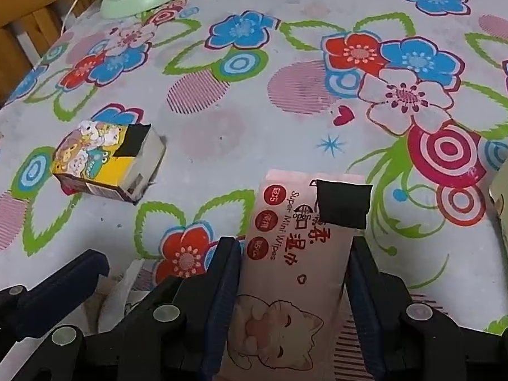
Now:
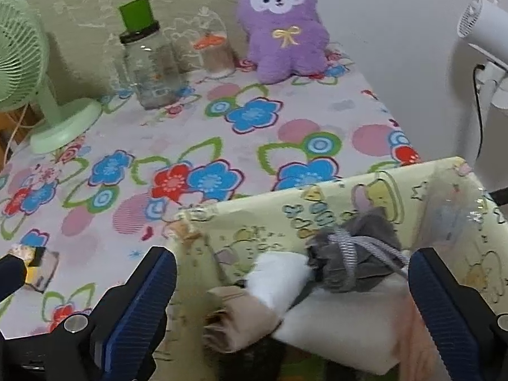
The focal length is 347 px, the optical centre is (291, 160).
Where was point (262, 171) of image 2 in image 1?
[484, 62]
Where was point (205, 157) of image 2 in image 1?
[396, 31]
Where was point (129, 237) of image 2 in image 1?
[307, 118]
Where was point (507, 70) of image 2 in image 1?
out of view
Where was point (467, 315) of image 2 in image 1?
on the gripper
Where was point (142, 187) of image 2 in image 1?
[310, 54]
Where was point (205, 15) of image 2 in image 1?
out of view
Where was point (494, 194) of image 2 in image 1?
out of view
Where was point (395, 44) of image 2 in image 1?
out of view
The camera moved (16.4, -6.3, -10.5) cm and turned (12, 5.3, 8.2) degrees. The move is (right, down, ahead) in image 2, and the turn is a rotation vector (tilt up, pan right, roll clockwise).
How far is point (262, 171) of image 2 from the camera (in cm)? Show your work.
In image 1: (484, 62)
Lens distortion: too large to triangulate
Depth by eye ~ 39.2 cm
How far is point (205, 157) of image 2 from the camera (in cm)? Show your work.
In image 1: (396, 31)
Lens distortion: too large to triangulate
Depth by eye ~ 43.0 cm
